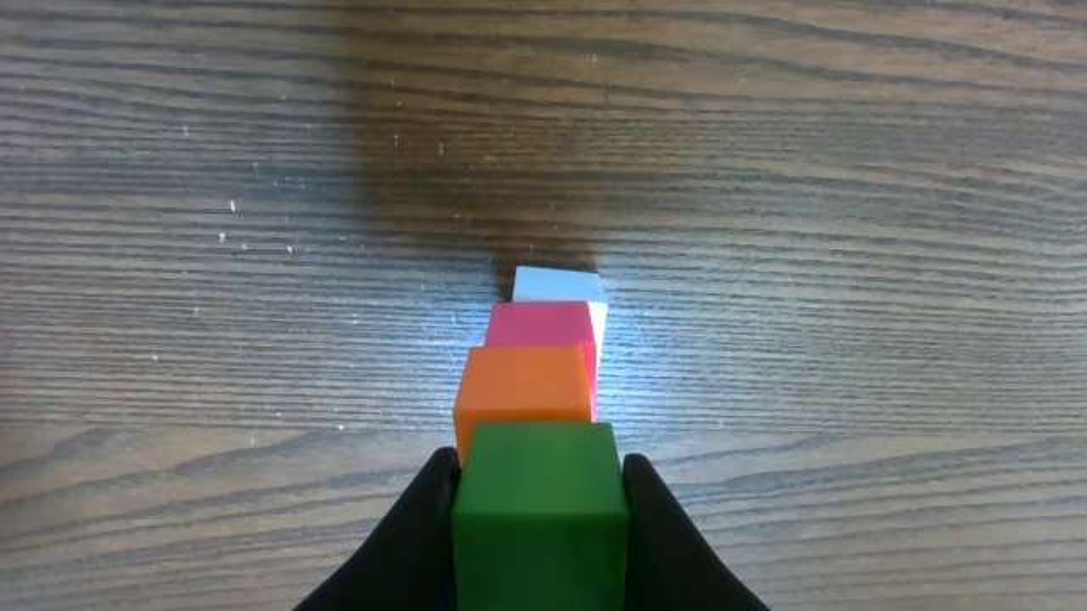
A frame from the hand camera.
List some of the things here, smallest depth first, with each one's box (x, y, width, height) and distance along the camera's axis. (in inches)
- orange block: [453, 345, 140, 118], 4.1 in
- pink block: [484, 302, 112, 119], 5.2 in
- light blue block: [513, 266, 95, 102], 6.6 in

